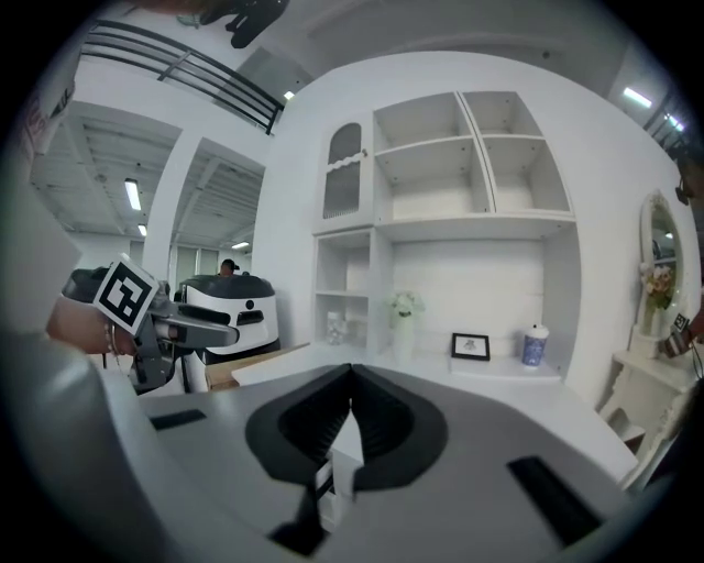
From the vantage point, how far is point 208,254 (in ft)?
16.295

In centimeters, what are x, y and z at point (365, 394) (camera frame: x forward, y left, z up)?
(8.8, -0.6, -6.7)

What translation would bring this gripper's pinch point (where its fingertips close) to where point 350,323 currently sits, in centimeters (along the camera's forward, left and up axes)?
(78.9, 1.9, -17.3)

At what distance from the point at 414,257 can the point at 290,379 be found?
2.463 ft

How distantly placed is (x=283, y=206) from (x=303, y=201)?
25.6 centimetres

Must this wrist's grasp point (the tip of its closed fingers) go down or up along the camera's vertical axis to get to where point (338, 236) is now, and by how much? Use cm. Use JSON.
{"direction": "up", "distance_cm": 24.7}

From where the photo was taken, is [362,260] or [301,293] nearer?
[362,260]

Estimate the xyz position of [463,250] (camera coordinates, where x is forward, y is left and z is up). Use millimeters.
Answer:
(637, -471, 142)

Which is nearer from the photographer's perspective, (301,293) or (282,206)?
(301,293)

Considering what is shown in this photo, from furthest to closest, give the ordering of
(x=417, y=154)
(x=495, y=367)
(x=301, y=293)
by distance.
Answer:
(x=301, y=293) → (x=417, y=154) → (x=495, y=367)

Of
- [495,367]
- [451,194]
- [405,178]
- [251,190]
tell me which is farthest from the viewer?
[251,190]

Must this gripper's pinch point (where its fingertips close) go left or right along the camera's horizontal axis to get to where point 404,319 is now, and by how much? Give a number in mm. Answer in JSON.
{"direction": "right", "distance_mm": 184}

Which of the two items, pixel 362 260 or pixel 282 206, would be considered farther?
pixel 282 206

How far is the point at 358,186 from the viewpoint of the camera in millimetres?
605

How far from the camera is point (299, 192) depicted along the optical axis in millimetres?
1168

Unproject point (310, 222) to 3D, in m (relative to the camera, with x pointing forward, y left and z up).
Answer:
(1.086, 0.306, 0.417)

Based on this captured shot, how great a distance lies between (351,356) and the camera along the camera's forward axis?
0.603m

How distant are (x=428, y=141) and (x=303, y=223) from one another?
92.4 cm

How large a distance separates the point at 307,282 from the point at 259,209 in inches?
43.39

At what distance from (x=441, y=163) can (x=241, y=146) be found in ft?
6.414

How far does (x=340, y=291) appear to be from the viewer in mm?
651

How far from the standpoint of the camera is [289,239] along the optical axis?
119.3 cm

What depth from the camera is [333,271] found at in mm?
821

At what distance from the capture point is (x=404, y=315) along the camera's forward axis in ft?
1.888

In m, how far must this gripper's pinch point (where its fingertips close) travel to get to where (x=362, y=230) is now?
0.558

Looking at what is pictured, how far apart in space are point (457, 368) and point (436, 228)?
0.497 m

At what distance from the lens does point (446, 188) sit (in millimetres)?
666
